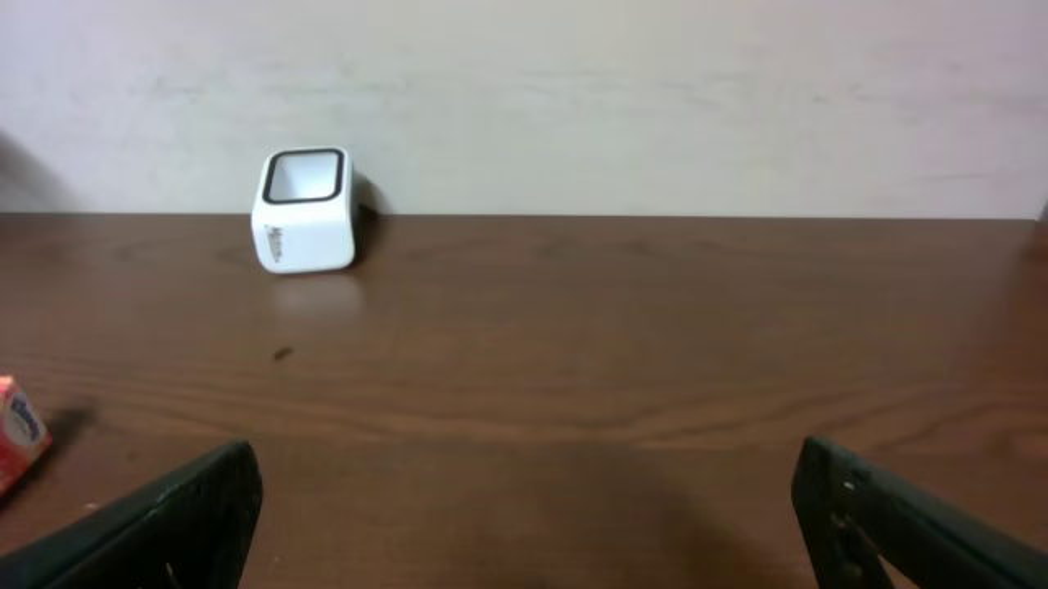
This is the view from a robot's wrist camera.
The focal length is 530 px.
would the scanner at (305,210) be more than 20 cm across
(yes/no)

No

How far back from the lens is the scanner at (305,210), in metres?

Approx. 0.479 m

